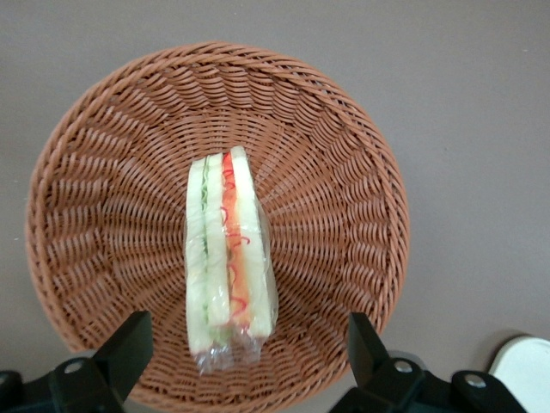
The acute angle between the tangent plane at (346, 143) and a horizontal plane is 67 deg.
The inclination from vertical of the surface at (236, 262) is 60 deg.
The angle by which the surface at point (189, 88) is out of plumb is 26 deg.
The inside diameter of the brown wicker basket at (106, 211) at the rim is 11 in.
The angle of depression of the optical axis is 84 deg.
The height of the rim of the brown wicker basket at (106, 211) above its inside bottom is 2 in.
